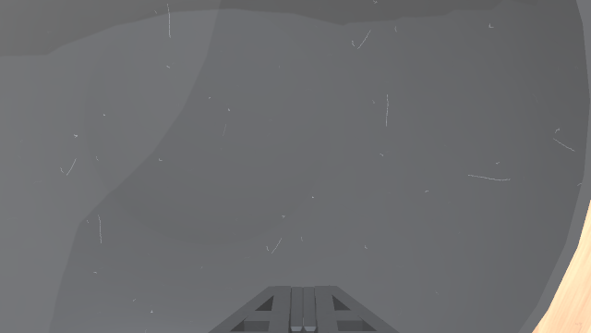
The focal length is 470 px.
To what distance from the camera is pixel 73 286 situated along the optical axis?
15.6 centimetres

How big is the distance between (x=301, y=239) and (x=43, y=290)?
0.280ft

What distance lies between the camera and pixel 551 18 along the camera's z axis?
0.347ft

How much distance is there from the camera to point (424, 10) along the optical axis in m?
0.130

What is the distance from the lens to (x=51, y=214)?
15.6 cm

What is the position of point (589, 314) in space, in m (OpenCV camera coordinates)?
(0.106, 0.053, 0.169)

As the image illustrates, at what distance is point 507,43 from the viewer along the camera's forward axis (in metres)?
0.118

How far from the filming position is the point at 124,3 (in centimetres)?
14.4

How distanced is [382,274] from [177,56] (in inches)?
3.71

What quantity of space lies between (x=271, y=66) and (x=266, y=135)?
0.022 metres

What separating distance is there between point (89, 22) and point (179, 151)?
0.157ft

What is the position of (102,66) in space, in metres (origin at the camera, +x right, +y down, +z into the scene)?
(-0.061, -0.032, 0.149)

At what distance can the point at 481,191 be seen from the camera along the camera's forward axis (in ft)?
0.433

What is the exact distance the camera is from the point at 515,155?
0.124 m

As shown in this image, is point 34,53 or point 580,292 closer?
point 34,53

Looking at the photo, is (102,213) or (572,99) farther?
(102,213)
